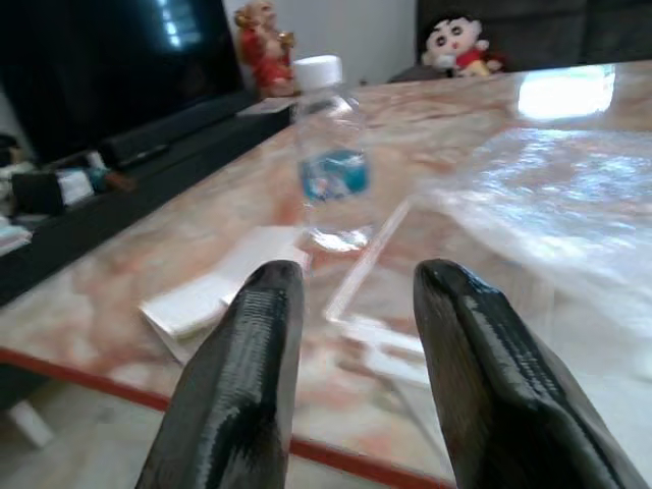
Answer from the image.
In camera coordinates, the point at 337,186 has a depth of 32 cm.
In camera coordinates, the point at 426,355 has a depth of 9 cm.
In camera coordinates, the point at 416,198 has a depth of 36 cm.
